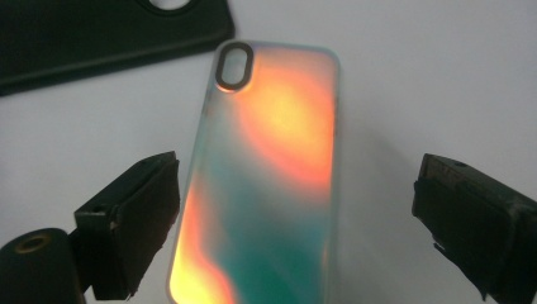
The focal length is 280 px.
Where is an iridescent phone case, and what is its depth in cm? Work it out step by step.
Location: (272, 177)
Edges: (190, 167), (334, 189)
Span in pixels = sqrt((334 - 190)^2 + (189 - 167)^2) = 146 px
Physical span: about 7.8 cm
Depth = focal length * physical span / span in pixels = 280 * 7.8 / 146 = 15.0 cm
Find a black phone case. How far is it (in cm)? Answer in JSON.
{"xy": [95, 32], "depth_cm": 16.3}
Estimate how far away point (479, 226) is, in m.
0.066
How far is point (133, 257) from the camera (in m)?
0.065
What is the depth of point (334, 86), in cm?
16.2
